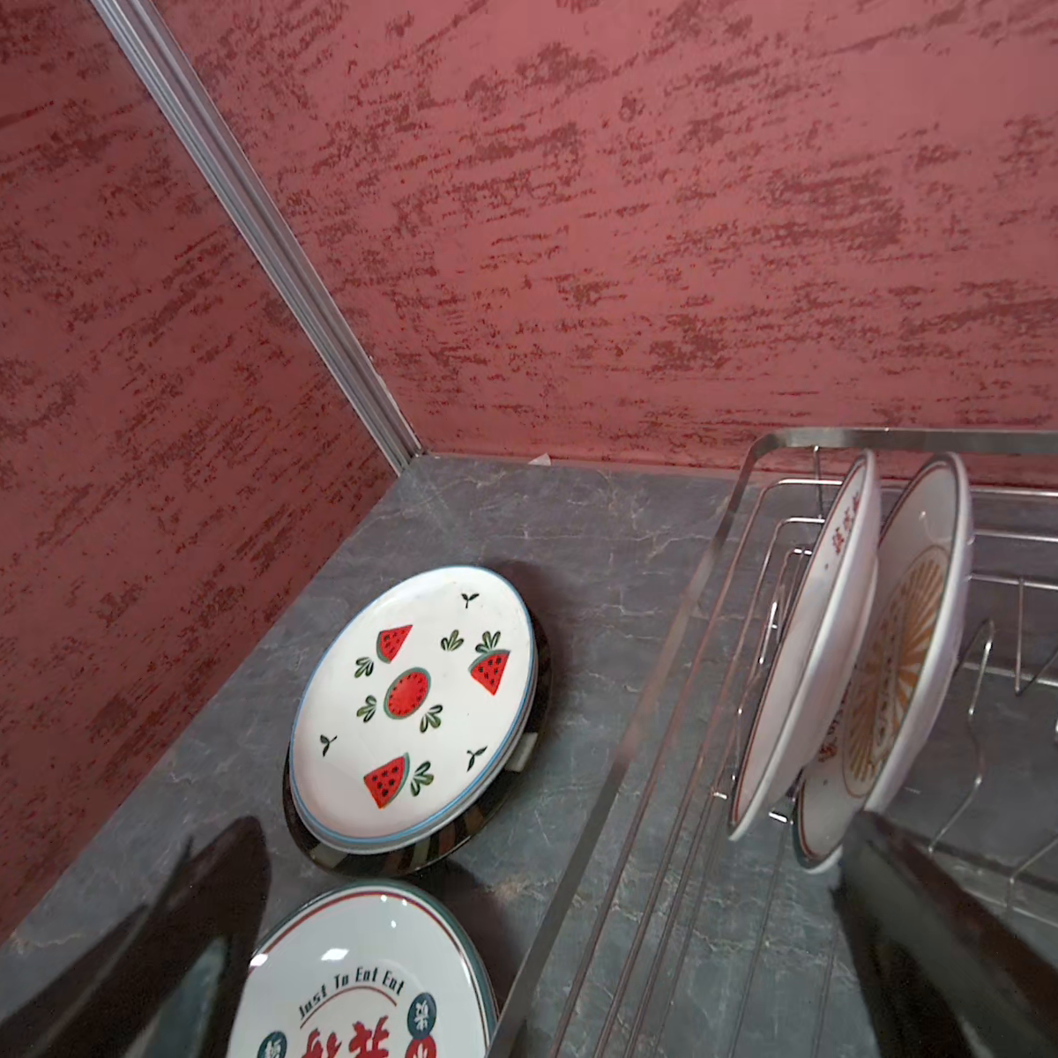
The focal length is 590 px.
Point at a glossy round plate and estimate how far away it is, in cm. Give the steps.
Location: (834, 600)
Opposite edges: (766, 808), (877, 473)
Span in the image = sqrt((877 - 766)^2 + (808 - 473)^2) = 353 px
Actual span: about 12.7 cm
Distance = focal length * actual span / span in the image = 590 * 12.7 / 353 = 21.2 cm
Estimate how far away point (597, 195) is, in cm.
43.4
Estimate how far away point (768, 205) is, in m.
0.38
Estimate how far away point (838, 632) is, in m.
0.21
